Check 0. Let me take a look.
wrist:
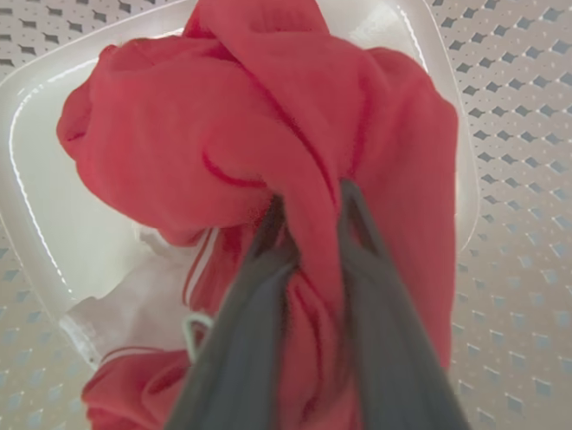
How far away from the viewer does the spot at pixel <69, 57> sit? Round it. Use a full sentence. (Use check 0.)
From where the picture was taken, the spot at pixel <69, 57> is about 0.22 metres away.

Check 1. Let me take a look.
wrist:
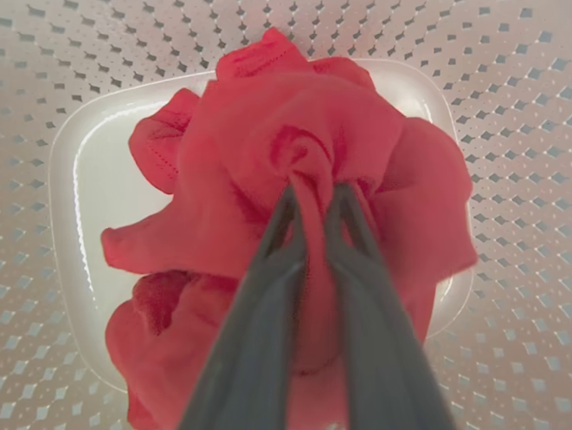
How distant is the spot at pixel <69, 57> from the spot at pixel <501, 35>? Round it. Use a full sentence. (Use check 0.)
The actual distance between the spot at pixel <501, 35> and the spot at pixel <69, 57> is close to 0.22 metres.

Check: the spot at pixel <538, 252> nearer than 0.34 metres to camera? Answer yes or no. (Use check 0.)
yes

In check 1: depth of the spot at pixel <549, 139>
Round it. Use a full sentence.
The spot at pixel <549, 139> appears at a camera distance of 0.21 metres.

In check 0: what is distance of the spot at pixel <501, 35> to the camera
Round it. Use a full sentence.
The distance between the lens and the spot at pixel <501, 35> is 0.19 metres.

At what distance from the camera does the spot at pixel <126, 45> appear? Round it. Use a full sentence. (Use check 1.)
The spot at pixel <126, 45> appears at a camera distance of 0.20 metres.

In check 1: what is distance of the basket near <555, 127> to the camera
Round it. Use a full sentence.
The scene depth at the basket near <555, 127> is 0.21 metres.

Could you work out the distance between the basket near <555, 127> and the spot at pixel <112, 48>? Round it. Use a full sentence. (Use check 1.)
From the basket near <555, 127> to the spot at pixel <112, 48> it is 0.23 metres.

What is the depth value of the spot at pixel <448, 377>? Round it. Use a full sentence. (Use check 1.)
The distance from the camera to the spot at pixel <448, 377> is 0.25 metres.

